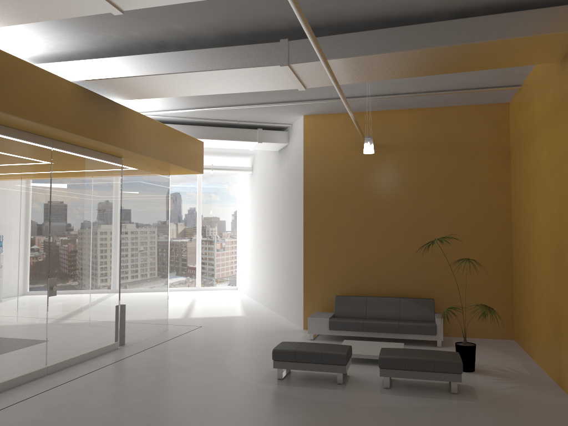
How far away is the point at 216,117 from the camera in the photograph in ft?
35.1

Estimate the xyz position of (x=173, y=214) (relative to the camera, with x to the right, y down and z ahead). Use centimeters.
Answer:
(-393, 7, 1755)

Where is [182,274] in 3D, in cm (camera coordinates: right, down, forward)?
(-363, 220, 1752)

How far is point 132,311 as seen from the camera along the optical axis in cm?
884

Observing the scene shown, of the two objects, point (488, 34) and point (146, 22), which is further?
point (146, 22)

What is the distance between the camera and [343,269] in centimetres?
1007

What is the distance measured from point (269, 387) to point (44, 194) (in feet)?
13.2

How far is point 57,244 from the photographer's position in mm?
7024

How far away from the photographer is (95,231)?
7.87m

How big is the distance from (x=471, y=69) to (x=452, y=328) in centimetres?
521

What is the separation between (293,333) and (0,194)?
586 cm

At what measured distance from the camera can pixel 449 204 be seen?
9.60m

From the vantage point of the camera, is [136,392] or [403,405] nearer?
[403,405]

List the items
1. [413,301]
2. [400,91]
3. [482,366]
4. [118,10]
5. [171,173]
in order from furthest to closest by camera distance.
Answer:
[171,173] → [413,301] → [400,91] → [482,366] → [118,10]

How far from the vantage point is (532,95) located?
7.57 metres

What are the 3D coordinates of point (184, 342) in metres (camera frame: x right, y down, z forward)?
(-1.80, 2.35, 8.92)

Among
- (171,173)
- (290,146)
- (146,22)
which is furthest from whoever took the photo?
(290,146)

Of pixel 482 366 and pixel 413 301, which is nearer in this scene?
pixel 482 366

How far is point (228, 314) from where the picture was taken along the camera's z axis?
12.2m

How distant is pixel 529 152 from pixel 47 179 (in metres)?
7.28

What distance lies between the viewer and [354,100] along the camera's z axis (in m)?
9.08

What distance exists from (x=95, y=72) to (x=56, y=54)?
0.81 m

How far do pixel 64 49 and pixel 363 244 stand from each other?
634cm
